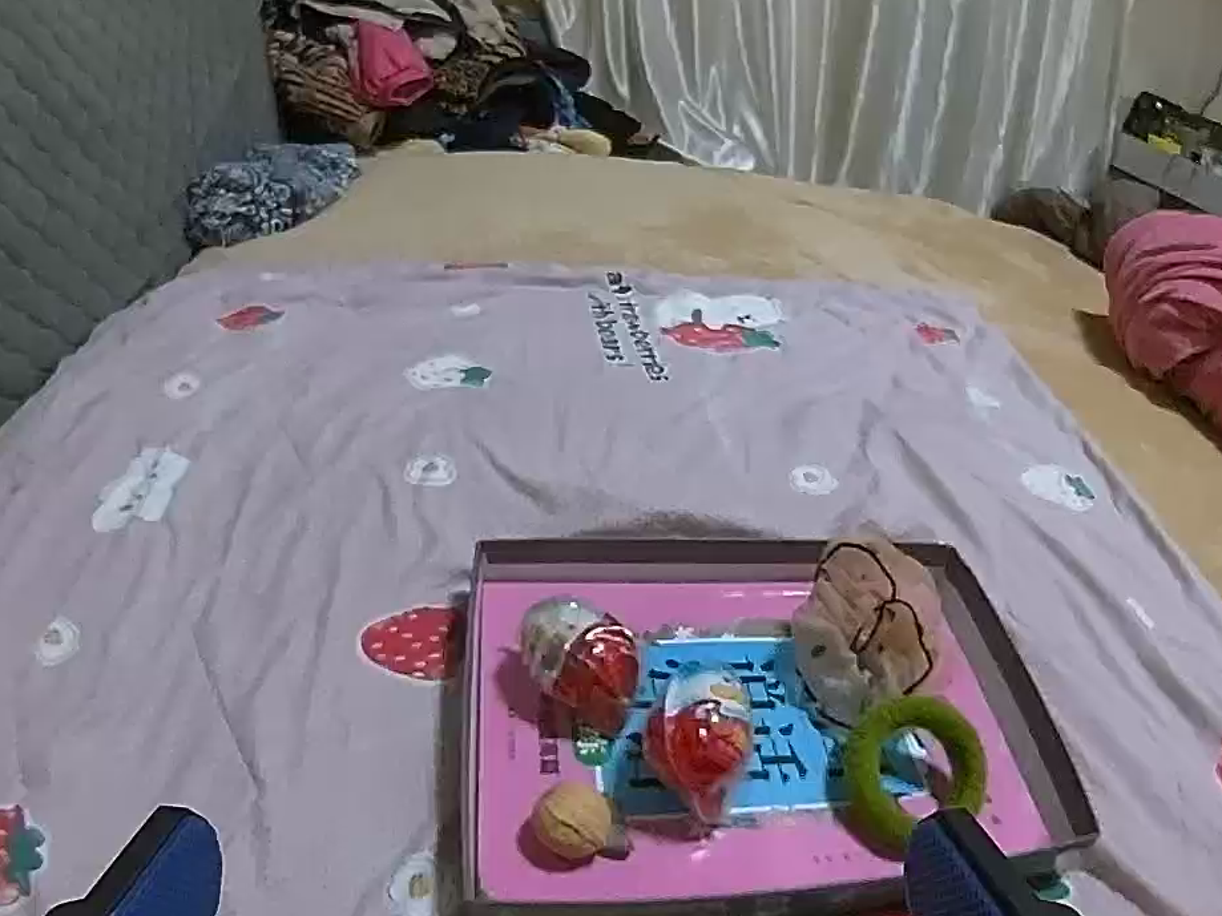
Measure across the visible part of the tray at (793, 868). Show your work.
Physical size ≈ 18.6 cm
Edges: (463, 742), (824, 732)
Size in the image = √((824 - 463)² + (742 - 732)²) = 361 px
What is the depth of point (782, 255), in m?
1.04
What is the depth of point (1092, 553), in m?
0.54
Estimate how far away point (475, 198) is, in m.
1.19
